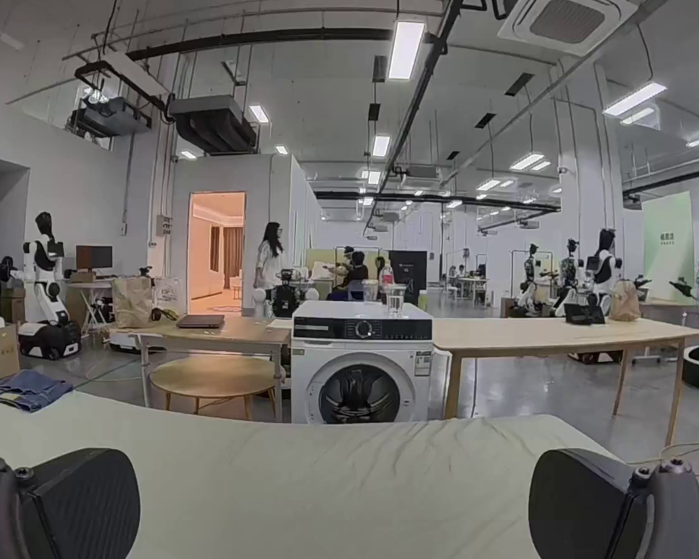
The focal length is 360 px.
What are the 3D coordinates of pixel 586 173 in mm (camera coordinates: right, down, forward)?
(4349, -1925, 5443)

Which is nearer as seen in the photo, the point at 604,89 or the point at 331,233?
the point at 604,89

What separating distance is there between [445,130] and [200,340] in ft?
28.30

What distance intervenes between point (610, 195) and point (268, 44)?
22.895 ft

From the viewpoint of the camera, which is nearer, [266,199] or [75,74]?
[75,74]

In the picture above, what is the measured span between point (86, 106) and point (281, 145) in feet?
16.68

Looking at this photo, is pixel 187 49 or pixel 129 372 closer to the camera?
pixel 129 372

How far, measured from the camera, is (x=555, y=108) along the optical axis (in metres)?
5.83

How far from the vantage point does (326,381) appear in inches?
56.49

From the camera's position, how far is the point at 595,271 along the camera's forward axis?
3.58m

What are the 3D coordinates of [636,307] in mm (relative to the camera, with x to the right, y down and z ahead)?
(1937, 188, 1902)

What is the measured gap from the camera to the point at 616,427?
1879 mm

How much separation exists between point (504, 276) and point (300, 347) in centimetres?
713.1

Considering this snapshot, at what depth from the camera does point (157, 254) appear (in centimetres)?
581.0

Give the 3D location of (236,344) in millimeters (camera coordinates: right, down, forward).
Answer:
(-509, 294, 1548)

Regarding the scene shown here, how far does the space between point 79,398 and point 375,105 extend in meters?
8.62

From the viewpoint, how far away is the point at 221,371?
1917mm

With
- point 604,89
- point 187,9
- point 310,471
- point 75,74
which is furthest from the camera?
point 604,89

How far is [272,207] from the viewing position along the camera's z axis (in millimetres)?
6324

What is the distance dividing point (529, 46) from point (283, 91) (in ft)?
17.69

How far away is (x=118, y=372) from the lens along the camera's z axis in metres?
2.79

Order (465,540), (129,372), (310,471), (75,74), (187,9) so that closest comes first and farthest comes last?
(465,540), (310,471), (129,372), (75,74), (187,9)

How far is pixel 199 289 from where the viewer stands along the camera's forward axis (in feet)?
22.32
